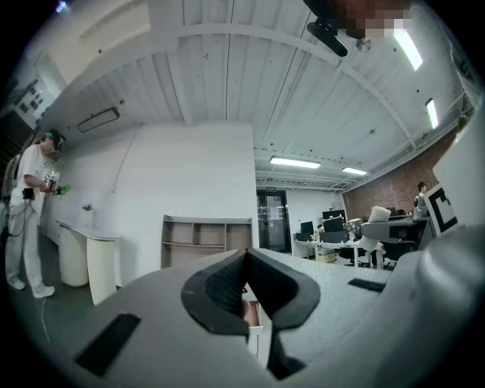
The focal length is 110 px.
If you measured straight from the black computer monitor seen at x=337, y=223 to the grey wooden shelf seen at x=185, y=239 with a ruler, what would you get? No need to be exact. About 288 centimetres, straight-line.
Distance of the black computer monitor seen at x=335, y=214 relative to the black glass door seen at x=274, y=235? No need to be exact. That's roughly 267 centimetres.
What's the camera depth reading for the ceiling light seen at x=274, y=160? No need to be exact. It's about 213 centimetres away.
